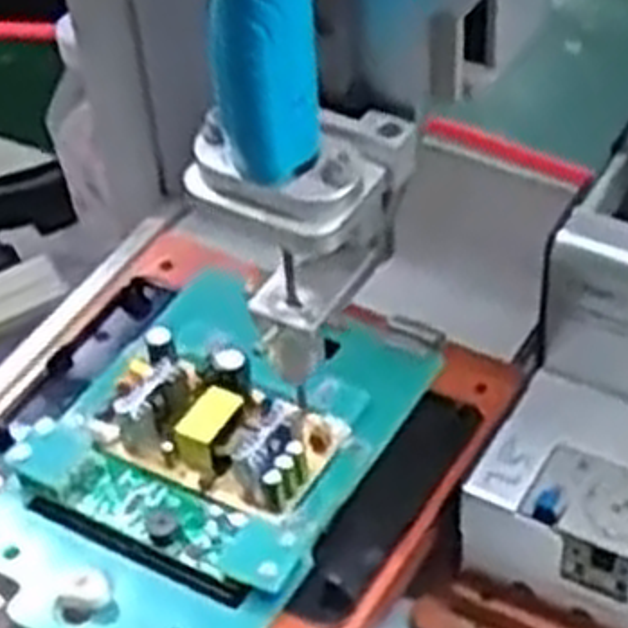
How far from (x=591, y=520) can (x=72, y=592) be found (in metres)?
0.203

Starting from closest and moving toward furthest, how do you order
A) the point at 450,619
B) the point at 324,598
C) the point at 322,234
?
the point at 322,234 → the point at 324,598 → the point at 450,619

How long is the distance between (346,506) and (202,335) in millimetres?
110

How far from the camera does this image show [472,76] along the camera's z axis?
51.5 cm

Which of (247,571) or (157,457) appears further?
(157,457)

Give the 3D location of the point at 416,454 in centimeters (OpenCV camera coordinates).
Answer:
(4.4, 6.0, 59.5)

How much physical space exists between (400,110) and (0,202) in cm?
48.4

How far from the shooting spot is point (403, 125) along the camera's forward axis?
0.505m

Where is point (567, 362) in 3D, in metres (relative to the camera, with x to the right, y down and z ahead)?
(0.108, 0.021, 0.594)

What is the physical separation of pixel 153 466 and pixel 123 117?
27.6 centimetres

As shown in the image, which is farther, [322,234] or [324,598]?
[324,598]

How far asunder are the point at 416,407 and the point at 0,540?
18.3 centimetres

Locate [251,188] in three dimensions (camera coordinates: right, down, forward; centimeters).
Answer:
(-2.1, -4.3, 48.8)

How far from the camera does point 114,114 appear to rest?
803 mm

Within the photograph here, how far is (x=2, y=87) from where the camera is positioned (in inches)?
47.35

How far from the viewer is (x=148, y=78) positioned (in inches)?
29.82

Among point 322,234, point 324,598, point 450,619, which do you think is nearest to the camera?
point 322,234

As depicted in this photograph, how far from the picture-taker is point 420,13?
18.82 inches

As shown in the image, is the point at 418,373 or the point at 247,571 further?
the point at 418,373

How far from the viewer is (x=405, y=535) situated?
1.852 feet

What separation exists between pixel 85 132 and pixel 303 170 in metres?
0.383

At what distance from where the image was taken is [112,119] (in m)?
0.807

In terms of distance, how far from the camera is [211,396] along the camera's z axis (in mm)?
586
